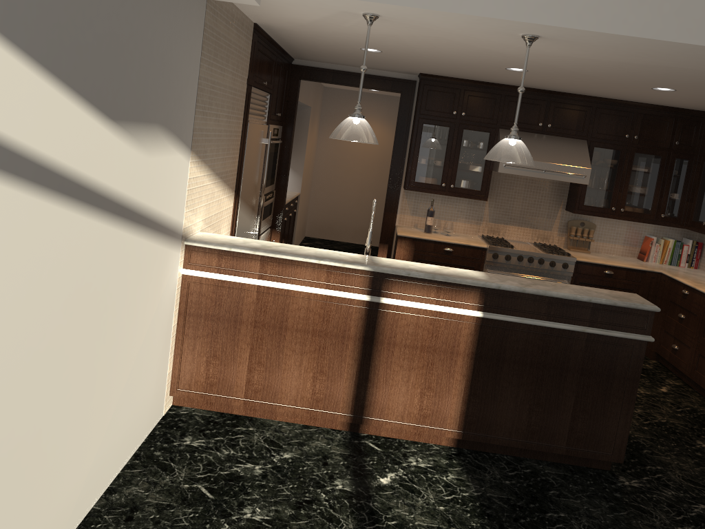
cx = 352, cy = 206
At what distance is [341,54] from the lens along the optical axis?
584cm

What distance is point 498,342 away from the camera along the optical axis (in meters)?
3.67

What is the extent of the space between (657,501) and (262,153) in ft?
13.4

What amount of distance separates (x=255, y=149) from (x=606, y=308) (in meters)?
3.17

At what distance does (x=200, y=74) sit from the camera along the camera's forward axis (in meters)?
3.49

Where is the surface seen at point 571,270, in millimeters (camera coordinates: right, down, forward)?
(2256, 651, 6254)

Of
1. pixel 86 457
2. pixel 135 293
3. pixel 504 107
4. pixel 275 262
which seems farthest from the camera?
pixel 504 107

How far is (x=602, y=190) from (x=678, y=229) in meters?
1.10

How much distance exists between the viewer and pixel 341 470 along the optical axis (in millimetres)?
3383

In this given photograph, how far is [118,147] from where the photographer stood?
8.29 feet

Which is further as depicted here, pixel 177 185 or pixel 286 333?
pixel 286 333

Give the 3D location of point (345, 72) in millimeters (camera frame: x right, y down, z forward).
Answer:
(-73, -1493, 6759)

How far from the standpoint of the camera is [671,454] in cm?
413

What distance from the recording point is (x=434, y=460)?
3.63m

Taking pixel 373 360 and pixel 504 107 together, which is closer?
pixel 373 360

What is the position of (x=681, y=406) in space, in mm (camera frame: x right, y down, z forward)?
(2724, 1654, 5037)

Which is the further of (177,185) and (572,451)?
(572,451)

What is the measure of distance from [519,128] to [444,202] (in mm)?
1157

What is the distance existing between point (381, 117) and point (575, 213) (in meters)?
4.32

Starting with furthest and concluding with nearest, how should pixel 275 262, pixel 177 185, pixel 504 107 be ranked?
pixel 504 107 → pixel 275 262 → pixel 177 185

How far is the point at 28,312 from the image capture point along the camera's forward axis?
2.01 meters

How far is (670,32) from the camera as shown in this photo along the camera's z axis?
335 cm

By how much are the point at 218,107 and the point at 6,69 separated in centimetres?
229
